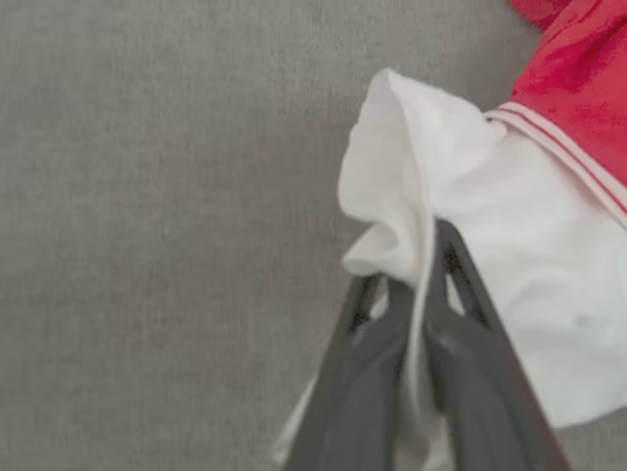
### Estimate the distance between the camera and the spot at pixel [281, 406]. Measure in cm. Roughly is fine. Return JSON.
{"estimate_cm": 22}

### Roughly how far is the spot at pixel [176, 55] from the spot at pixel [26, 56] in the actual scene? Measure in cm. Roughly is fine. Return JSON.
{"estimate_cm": 6}

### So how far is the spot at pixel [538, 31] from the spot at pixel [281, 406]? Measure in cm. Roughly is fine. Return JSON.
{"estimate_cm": 19}

